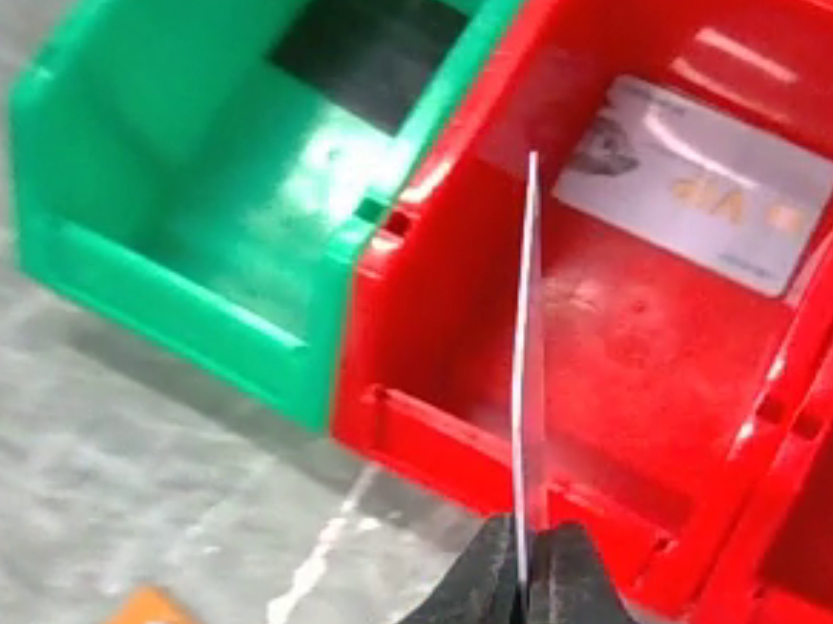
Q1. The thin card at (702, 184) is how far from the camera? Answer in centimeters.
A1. 38.5 centimeters.

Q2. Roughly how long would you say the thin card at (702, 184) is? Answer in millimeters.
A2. 85 millimeters.

